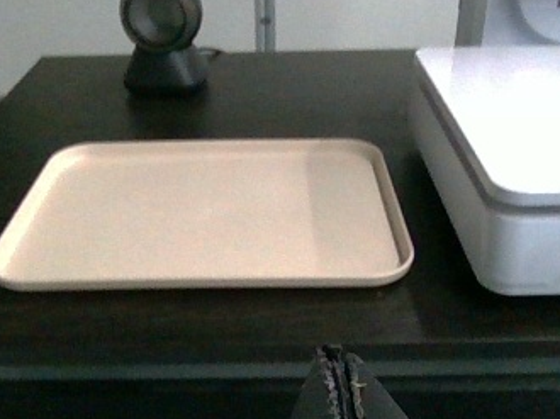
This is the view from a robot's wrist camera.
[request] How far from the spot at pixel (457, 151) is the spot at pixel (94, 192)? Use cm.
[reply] 30.3
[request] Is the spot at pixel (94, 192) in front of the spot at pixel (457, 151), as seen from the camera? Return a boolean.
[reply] false
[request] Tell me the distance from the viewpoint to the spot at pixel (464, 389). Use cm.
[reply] 42.8
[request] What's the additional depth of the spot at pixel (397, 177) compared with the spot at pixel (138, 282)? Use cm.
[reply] 13.9
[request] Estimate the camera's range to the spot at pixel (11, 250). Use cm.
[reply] 50.1
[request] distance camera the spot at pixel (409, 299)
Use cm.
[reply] 44.8
